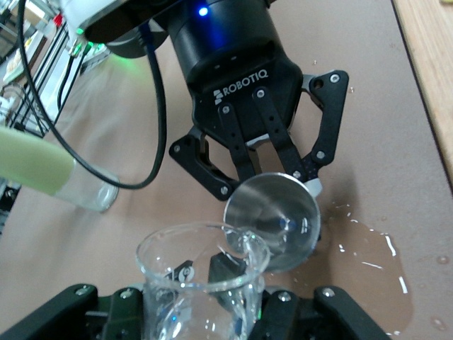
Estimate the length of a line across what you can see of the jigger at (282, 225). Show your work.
True size ≈ 4.9 cm
Opposite edges: (244, 181), (308, 255)
Size in pixels = √((308 - 244)² + (255 - 181)²) = 98 px
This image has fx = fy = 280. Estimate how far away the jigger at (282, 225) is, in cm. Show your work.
Distance = focal length × true size / size in pixels = 280 × 4.9 / 98 = 14.0 cm
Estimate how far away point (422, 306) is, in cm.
19.1
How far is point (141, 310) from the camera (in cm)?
9.9
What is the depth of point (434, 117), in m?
0.23
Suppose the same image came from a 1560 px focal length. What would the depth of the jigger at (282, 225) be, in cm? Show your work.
Distance = focal length × true size / size in pixels = 1560 × 4.9 / 98 = 78.0 cm
